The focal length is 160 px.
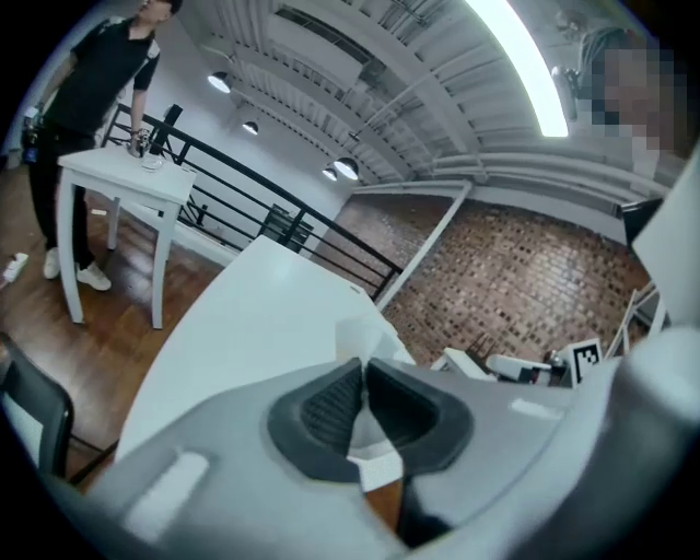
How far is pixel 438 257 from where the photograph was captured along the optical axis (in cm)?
190.0

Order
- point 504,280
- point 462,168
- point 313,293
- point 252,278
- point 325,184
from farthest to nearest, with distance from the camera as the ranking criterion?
point 325,184 → point 462,168 → point 504,280 → point 313,293 → point 252,278

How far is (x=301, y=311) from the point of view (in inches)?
15.21

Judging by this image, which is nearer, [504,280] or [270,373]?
[270,373]

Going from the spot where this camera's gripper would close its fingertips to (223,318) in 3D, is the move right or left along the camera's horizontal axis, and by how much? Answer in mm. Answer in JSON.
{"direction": "left", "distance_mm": 217}

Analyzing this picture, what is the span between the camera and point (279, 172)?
4.557 m

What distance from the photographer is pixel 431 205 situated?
2.378 m

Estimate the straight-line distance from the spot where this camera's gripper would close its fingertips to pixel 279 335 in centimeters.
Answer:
22.7

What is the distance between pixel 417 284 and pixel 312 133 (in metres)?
4.588

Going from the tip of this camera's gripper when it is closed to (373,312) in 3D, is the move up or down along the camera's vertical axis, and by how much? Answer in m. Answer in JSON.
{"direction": "down", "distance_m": 0.100}

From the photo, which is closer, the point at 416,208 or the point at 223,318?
the point at 223,318

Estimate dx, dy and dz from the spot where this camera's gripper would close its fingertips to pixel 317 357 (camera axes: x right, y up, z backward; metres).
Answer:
(-0.080, -0.100, -0.181)

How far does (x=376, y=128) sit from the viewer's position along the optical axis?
240.5 centimetres

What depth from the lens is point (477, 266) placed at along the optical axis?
4.778 feet

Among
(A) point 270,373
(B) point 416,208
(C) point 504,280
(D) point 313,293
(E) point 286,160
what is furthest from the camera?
(E) point 286,160

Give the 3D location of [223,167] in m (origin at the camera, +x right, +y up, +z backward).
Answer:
(-3.900, 3.232, -3.543)

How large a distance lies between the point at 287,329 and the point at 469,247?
1959mm

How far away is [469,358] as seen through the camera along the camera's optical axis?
3.295 feet

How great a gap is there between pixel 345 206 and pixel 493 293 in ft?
18.825

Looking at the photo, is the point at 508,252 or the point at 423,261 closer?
the point at 508,252

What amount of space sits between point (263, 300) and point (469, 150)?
2338 mm

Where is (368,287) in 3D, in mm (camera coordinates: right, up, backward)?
(212, -174, -2790)

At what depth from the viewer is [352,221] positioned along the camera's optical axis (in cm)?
461.4

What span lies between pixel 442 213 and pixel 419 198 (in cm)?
76.4

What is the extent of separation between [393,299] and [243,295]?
6.518ft

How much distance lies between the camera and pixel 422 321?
1.712 meters

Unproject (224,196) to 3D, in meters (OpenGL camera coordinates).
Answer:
(-3.946, 2.438, -3.892)
